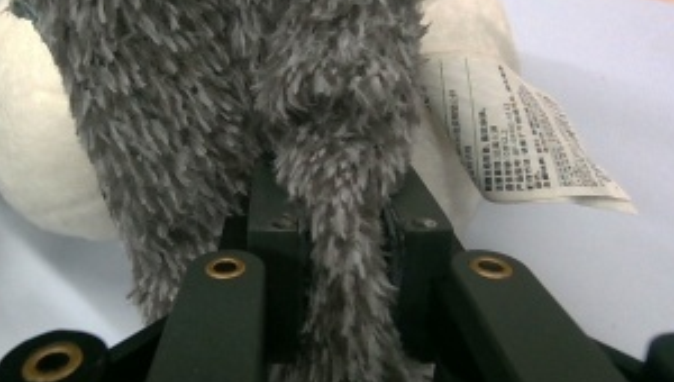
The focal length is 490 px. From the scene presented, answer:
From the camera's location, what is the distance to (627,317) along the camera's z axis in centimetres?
19.5

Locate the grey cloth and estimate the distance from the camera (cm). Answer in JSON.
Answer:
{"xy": [263, 28], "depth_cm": 9.1}

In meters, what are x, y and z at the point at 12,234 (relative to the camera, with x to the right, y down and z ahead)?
(-0.185, 0.025, 0.262)

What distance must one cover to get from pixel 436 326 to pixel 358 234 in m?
0.019

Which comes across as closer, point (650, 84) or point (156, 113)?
point (156, 113)

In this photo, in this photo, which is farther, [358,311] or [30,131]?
[30,131]

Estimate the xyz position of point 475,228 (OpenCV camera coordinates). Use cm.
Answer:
(5.9, 1.6, 22.0)

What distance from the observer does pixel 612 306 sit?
0.197 meters

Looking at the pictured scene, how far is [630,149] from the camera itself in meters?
0.226

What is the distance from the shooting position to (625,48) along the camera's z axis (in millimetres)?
253

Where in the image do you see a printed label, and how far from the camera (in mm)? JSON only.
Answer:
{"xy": [517, 133], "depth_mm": 139}

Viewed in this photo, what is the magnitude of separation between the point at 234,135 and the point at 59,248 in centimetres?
20.3

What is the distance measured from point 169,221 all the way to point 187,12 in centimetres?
4.4

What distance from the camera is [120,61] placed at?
0.290 feet

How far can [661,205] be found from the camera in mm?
212

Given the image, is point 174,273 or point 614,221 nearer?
point 174,273

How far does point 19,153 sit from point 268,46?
118 mm

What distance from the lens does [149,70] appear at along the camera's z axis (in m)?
0.091

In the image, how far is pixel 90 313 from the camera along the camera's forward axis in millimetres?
231
